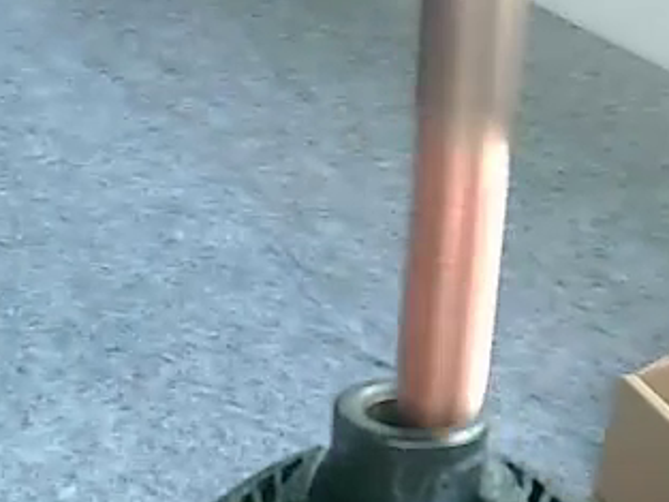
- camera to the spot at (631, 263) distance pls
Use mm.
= 411
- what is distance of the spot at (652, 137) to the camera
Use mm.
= 505
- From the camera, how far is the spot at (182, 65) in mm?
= 554
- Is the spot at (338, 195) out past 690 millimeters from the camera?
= No.
